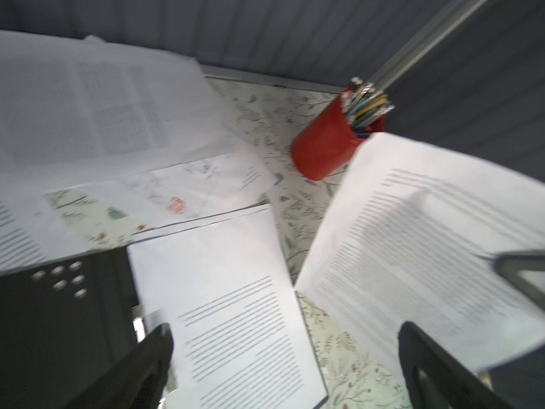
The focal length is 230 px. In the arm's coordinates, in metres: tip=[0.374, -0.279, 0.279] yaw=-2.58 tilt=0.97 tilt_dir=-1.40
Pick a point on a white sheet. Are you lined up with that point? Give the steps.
White sheet: at (429, 209)
Going straight down, the gripper lands at: (186, 319)
Offset right in the picture ≈ 0.154 m
Offset up in the picture ≈ 0.086 m
Picture right, in the arm's axes = (cos(yaw), sin(yaw)) = (cos(-2.58), sin(-2.58)) = (-0.846, -0.533)
Picture up, in the arm's axes = (-sin(yaw), cos(yaw)) = (0.533, -0.846)
Move = offset right * picture right + offset up * picture up = 0.154 * (-0.846, -0.533) + 0.086 * (0.533, -0.846) = (-0.084, -0.155) m
New position = tip + move = (0.374, -0.279) + (-0.084, -0.155) = (0.290, -0.434) m
Length of the move = sqrt((-0.084)^2 + (-0.155)^2) = 0.176 m
Lined up (within 0.02 m)? 0.176 >= 0.02, so no
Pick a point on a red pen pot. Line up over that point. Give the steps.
Red pen pot: at (324, 145)
Going straight down, the gripper lands at: (186, 319)
Offset right in the picture ≈ 0.178 m
Offset up in the picture ≈ 0.262 m
Picture right, in the arm's axes = (cos(yaw), sin(yaw)) = (cos(-2.58), sin(-2.58)) = (-0.846, -0.533)
Picture up, in the arm's axes = (-sin(yaw), cos(yaw)) = (0.533, -0.846)
Move = offset right * picture right + offset up * picture up = 0.178 * (-0.846, -0.533) + 0.262 * (0.533, -0.846) = (-0.011, -0.317) m
New position = tip + move = (0.374, -0.279) + (-0.011, -0.317) = (0.363, -0.596) m
Length of the move = sqrt((-0.011)^2 + (-0.317)^2) = 0.317 m
Lined up to begin with (within 0.02 m)? 0.317 >= 0.02, so no
